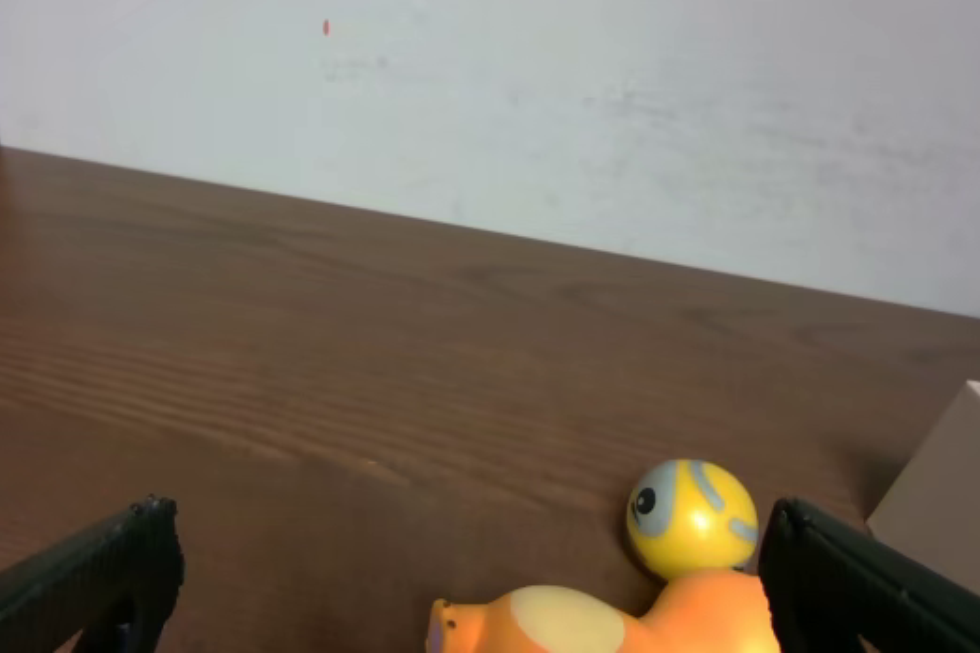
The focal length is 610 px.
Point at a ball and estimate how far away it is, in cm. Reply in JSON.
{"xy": [689, 515], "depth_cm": 26.4}
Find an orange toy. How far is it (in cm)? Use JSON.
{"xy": [706, 618], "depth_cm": 21.3}
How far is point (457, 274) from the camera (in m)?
0.53
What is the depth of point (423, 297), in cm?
49.4
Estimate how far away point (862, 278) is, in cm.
59.2
